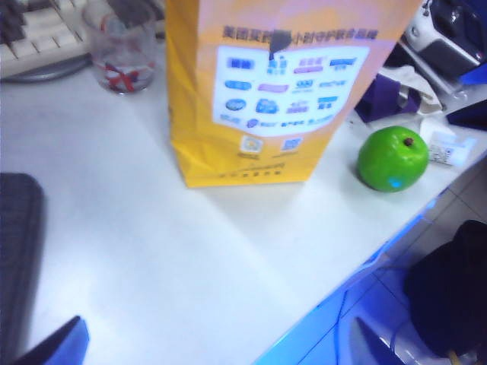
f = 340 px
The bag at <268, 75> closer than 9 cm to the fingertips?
Nope.
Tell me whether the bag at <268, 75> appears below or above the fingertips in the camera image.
Above.
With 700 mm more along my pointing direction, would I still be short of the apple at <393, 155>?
Nope.
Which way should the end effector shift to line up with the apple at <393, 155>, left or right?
Right.
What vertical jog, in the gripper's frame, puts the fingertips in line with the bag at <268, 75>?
2.6 cm up.
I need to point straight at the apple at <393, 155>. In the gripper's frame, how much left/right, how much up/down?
17.2 cm to the right and 8.7 cm down.
